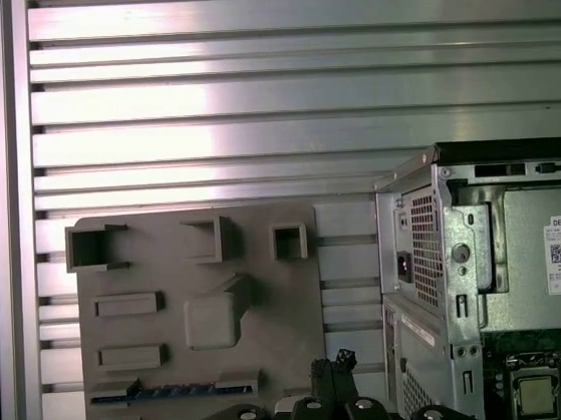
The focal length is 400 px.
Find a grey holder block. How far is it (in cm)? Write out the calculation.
Pixel: (214, 314)
Opposite edges: (215, 289), (220, 348)
Span in the image = sqrt((220 - 215)^2 + (348 - 289)^2) = 59 px
True span: about 3.3 cm
Depth = focal length * true span / span in the image = 400 * 3.3 / 59 = 22.4 cm
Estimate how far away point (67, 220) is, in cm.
36.6
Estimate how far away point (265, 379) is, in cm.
35.8
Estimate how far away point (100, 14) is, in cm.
37.2
